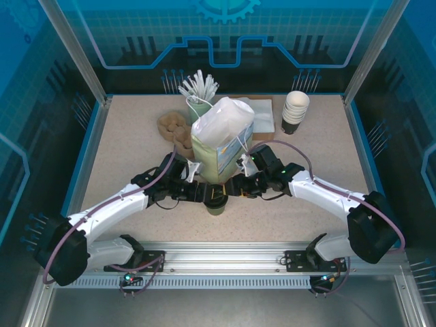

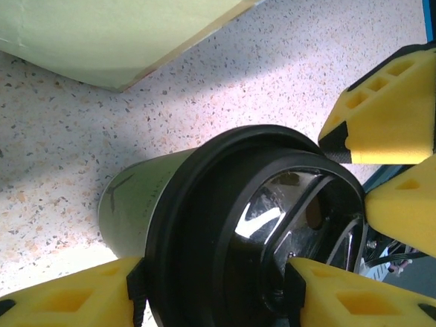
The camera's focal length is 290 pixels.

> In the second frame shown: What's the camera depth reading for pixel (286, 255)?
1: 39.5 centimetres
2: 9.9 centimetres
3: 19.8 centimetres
2
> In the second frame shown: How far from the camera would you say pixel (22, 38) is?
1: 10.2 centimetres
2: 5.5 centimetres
1
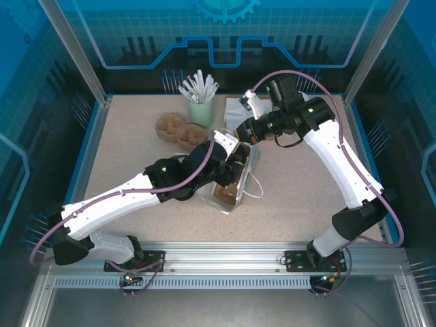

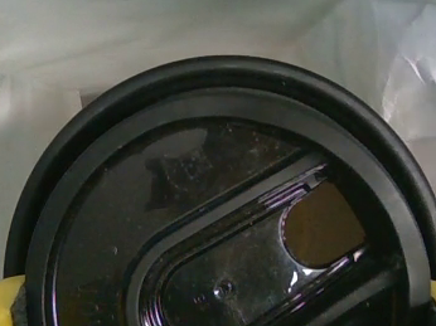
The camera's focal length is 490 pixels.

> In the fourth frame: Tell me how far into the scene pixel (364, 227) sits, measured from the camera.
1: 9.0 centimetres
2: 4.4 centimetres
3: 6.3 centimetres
1
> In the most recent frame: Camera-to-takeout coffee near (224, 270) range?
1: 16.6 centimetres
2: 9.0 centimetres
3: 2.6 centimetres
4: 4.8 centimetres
2
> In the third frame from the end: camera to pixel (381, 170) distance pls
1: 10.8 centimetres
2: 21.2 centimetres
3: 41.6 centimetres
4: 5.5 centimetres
3
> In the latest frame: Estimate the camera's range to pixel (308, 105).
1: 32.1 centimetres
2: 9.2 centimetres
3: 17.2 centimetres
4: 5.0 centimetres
2
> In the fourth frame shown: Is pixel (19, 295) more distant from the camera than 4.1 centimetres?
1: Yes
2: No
1
